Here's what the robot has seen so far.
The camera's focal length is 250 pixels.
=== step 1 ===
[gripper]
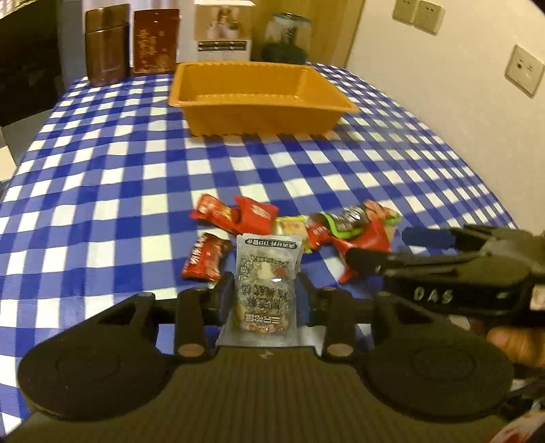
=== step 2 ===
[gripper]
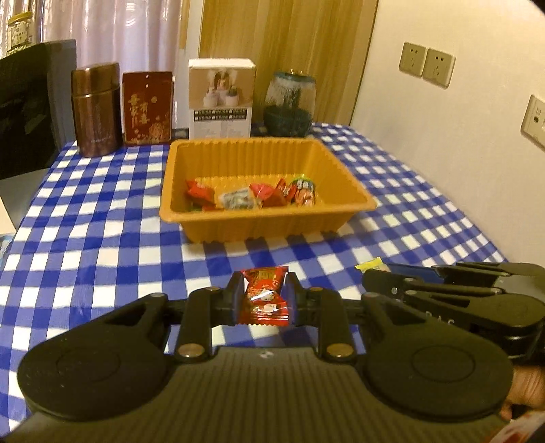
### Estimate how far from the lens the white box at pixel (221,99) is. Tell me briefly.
Roughly 0.471 m from the viewpoint.

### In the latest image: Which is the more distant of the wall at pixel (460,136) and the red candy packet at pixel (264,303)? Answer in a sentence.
I think the wall.

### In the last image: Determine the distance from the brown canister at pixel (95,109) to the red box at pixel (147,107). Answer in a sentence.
It's about 0.114 m.

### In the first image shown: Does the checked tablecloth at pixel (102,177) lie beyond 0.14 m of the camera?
Yes.

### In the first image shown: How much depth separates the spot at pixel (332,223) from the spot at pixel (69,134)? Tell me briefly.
0.088 m more distance.

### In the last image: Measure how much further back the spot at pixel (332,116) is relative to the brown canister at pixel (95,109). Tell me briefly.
0.369 m, approximately.

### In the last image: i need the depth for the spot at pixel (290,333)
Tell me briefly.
0.238 m, roughly.

